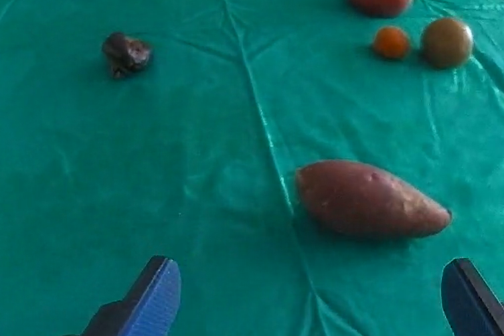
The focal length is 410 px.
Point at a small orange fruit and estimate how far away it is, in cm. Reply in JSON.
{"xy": [392, 42], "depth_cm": 34.6}
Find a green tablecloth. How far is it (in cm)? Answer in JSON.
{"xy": [113, 193], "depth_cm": 22.2}
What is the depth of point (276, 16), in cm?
37.4
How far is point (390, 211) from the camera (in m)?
0.211
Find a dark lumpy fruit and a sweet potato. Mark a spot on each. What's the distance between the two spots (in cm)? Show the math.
Dark lumpy fruit: pixel (126, 52), depth ≈ 27.0 cm
Sweet potato: pixel (367, 206), depth ≈ 20.9 cm
Difference in the image plane ≈ 18.9 cm
Depth difference = 27.0 - 20.9 = 6.1 cm
Straight-line distance = √(difference in the image plane² + depth difference²) = √(18.9² + 6.1²) = 19.9 cm
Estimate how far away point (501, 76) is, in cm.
37.6
